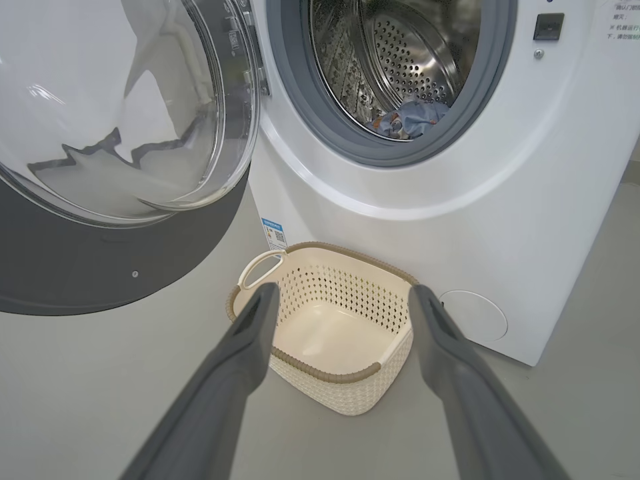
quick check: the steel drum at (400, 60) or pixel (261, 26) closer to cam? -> Pixel (261, 26)
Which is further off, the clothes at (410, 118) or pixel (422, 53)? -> Pixel (422, 53)
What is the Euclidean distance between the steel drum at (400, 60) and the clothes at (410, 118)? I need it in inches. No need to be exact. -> Roughly 9in
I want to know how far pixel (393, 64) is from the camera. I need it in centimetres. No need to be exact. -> Roughly 65cm
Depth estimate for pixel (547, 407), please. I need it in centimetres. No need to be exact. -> Roughly 41cm
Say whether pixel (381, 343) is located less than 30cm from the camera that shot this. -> No
